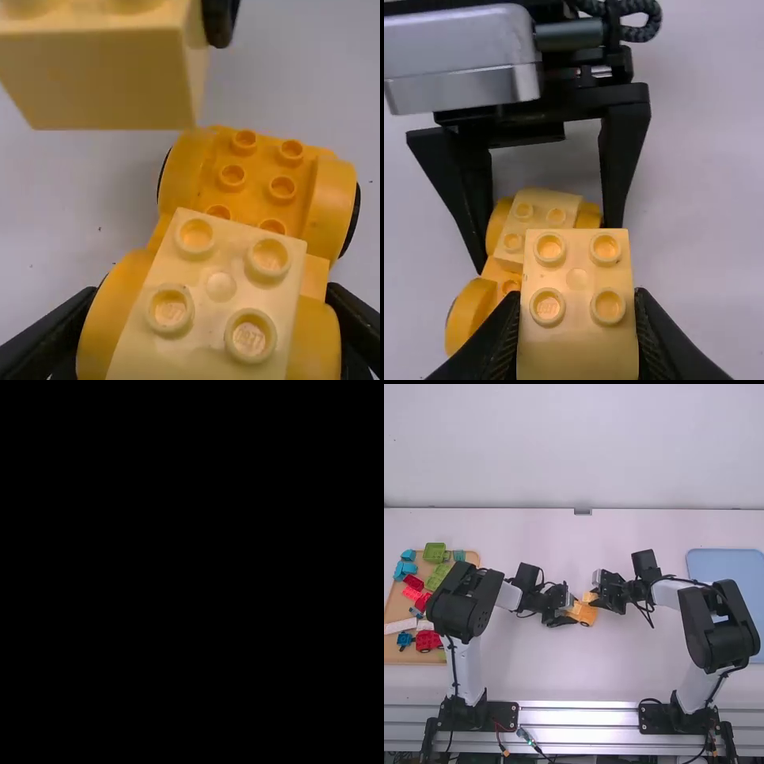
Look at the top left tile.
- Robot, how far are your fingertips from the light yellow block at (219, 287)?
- Around 0.031 meters.
